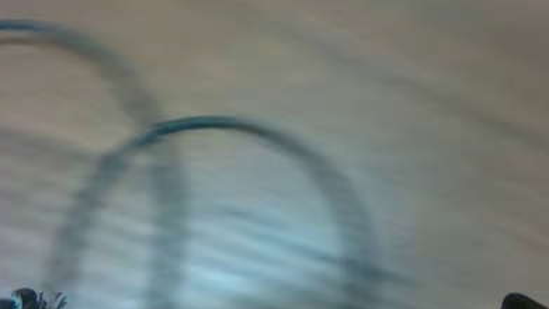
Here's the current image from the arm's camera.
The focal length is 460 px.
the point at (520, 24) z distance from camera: 9.3 inches
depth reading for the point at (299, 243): 7.4 inches
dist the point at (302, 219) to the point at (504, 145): 4.0 inches
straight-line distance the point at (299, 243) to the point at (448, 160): 3.1 inches
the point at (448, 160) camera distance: 8.1 inches
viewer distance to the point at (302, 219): 7.5 inches
